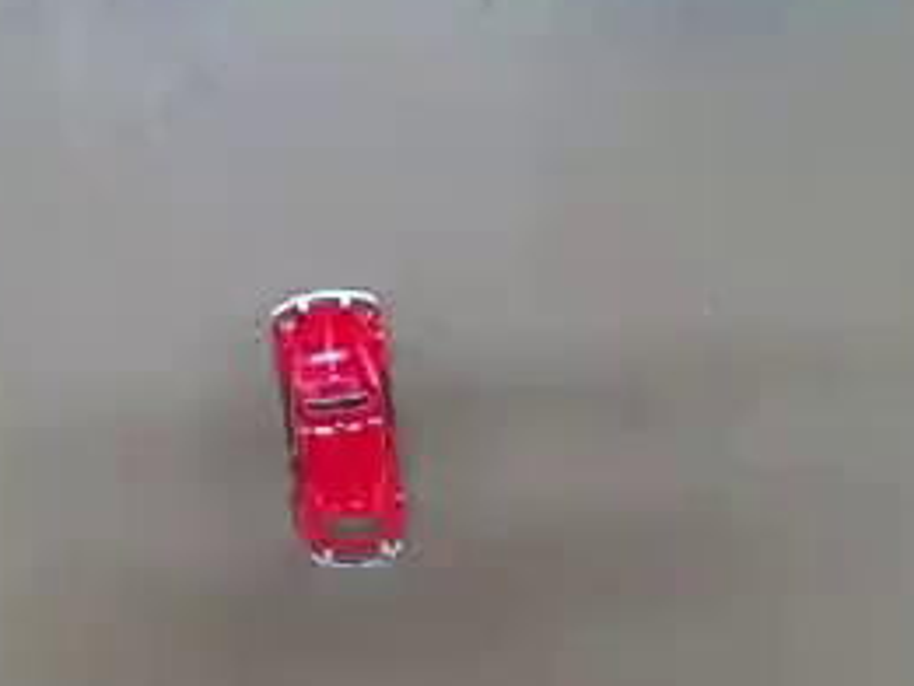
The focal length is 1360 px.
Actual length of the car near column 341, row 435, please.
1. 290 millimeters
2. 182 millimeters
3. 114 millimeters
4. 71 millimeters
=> 3
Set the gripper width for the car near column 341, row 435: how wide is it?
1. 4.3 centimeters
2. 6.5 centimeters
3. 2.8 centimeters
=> 1
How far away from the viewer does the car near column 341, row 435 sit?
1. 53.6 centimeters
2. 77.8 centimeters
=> 1
